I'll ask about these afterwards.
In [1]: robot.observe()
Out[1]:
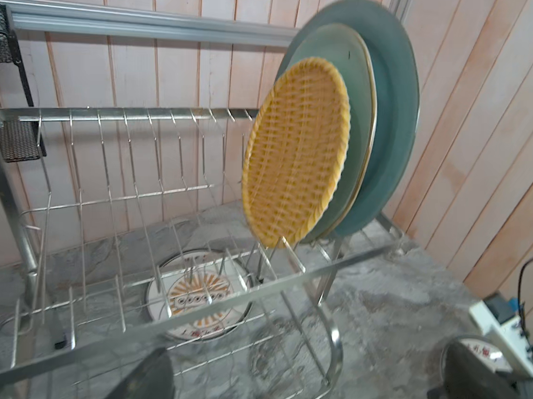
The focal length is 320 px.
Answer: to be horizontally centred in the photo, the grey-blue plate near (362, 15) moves left.
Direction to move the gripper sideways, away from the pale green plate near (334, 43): left.
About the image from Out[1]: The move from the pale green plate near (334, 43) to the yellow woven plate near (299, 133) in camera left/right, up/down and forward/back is 3.3 centimeters to the left, 7.5 centimeters down and 2.3 centimeters forward.
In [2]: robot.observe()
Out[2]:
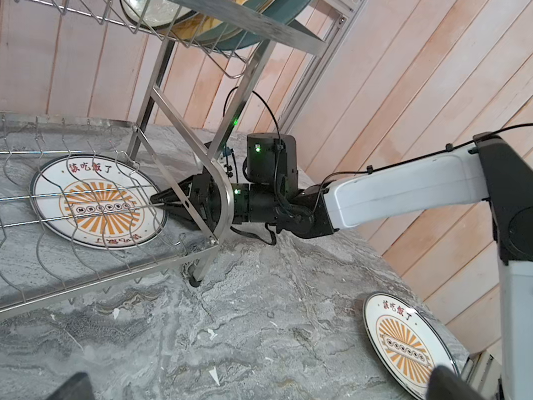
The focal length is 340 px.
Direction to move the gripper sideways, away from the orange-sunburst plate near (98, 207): right.
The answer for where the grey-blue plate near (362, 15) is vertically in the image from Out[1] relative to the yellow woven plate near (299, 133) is up.
